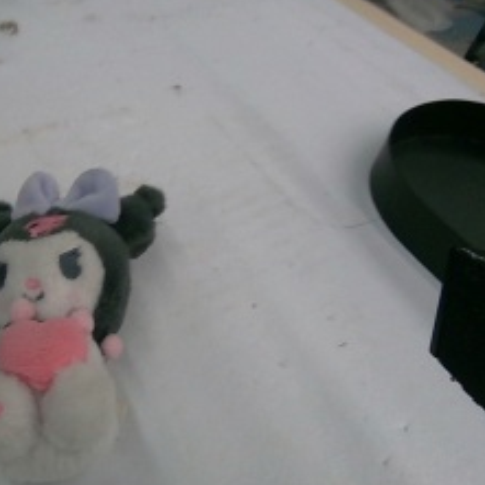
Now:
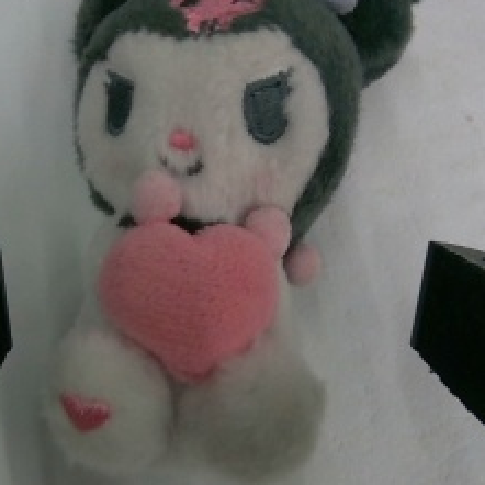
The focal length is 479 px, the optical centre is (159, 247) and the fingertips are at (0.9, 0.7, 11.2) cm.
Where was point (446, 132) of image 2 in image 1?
[204, 278]
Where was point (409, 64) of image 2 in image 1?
[177, 246]
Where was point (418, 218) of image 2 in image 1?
[195, 326]
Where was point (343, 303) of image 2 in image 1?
[158, 381]
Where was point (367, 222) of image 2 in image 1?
[166, 333]
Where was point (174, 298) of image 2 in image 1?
[28, 344]
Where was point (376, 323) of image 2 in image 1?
[180, 390]
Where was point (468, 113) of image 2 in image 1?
[214, 267]
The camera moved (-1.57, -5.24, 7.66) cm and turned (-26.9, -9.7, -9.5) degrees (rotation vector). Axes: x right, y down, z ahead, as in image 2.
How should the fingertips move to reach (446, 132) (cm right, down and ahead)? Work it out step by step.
Match in image 1: (204, 278)
Lens distortion: small
With the camera's turn undone = (204, 278) rotated by (26.9, 9.7, 9.5) degrees = (310, 55)
Parallax in x = 310 - 446 = -136 px
Pixels from centre = 310 - 159 = 151 px
Depth = (focal length * move right - pixels from centre * move ahead) / parallax = (479 * (-1.57) - 151 * 7.66) / (-136) = (-752.03 - 1156.66) / (-136) = -1908.69 / (-136) = 14.0 cm
Right of the camera = (x - centre x) * depth / focal length = (446 - 159) * 14.0 / 479 = 8.4 cm
Down from the camera = (y - centre y) * depth / focal length = (132 - 247) * 14.0 / 479 = -3.4 cm
From the fingertips = (right, down, depth) - fingertips = (8.4, -3.4, 14.0) - (0.9, 0.7, 11.2) = (7.5, -4.1, 2.8) cm
Would the fingertips close on that exact spot? no
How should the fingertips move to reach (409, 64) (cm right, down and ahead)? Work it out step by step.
Match in image 1: (177, 246)
Lens distortion: small
With the camera's turn undone = (177, 246) rotated by (26.9, 9.7, 9.5) degrees = (289, 12)
Parallax in x = 289 - 409 = -120 px
Pixels from centre = 289 - 159 = 130 px
Depth = (focal length * move right - pixels from centre * move ahead) / parallax = (479 * (-1.57) - 130 * 7.66) / (-120) = (-752.03 - 995.8) / (-120) = -1747.83 / (-120) = 14.6 cm
Right of the camera = (x - centre x) * depth / focal length = (409 - 159) * 14.6 / 479 = 7.6 cm
Down from the camera = (y - centre y) * depth / focal length = (64 - 247) * 14.6 / 479 = -5.6 cm
From the fingertips = (right, down, depth) - fingertips = (7.6, -5.6, 14.6) - (0.9, 0.7, 11.2) = (6.7, -6.3, 3.4) cm
Would the fingertips close on that exact spot? no
